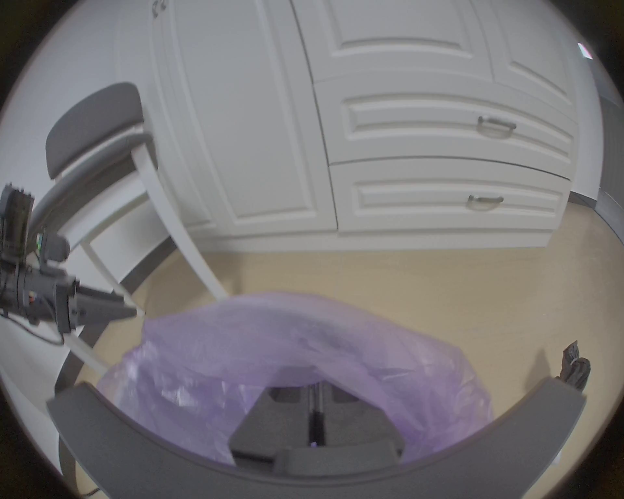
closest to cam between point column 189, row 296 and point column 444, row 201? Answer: Point column 444, row 201
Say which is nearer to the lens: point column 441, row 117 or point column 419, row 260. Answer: Point column 441, row 117
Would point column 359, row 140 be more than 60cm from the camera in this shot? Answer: No
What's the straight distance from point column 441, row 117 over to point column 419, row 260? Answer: 35.6cm
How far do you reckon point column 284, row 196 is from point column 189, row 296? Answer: 48.2cm
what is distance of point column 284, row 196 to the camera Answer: 44.9cm
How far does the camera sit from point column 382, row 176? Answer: 35.2cm
